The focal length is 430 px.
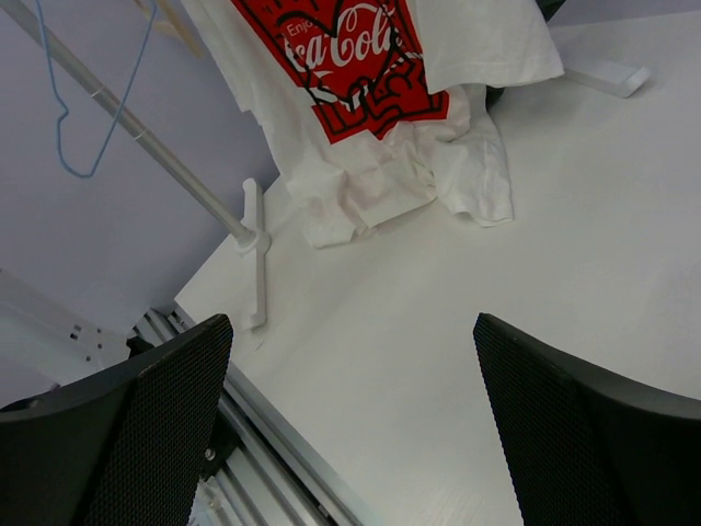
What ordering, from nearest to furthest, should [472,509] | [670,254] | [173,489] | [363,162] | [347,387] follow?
[173,489] < [472,509] < [670,254] < [347,387] < [363,162]

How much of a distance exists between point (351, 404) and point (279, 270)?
0.907ft

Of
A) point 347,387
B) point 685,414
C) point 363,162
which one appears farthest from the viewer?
point 363,162

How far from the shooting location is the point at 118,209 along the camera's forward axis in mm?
719

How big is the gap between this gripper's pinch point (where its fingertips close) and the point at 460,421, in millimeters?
289

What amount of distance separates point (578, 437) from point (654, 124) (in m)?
0.522

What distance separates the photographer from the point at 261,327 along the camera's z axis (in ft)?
2.013

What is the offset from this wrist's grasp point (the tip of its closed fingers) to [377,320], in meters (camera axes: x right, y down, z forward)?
(0.028, 0.043, 0.362)

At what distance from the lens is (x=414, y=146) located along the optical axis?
0.575 metres

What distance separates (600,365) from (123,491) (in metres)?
0.378

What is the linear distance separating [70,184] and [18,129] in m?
0.096

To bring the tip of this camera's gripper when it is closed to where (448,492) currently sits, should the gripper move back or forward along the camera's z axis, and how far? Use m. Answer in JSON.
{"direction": "forward", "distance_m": 0.214}

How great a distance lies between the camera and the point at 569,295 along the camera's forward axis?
16.07 inches

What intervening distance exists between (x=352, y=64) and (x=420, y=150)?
0.154 m

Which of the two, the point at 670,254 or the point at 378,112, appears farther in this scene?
the point at 378,112

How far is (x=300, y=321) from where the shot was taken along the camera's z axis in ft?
1.899

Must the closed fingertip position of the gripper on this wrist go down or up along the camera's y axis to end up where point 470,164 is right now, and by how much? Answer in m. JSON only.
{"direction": "up", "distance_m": 0.146}

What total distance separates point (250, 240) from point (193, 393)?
0.619m

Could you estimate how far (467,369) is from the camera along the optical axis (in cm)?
41.8

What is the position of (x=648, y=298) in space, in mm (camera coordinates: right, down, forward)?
(256, 27, 369)

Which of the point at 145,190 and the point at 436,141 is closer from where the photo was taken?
the point at 436,141

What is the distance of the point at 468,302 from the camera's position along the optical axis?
461 millimetres

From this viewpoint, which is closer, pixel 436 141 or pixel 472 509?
pixel 472 509

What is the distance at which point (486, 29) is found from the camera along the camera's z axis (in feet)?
1.453

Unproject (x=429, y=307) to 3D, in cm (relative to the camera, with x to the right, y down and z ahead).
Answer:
(8.4, 4.5, 48.4)

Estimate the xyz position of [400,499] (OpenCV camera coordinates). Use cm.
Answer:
(4.1, 20.6, 38.0)

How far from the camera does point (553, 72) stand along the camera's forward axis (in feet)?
1.536
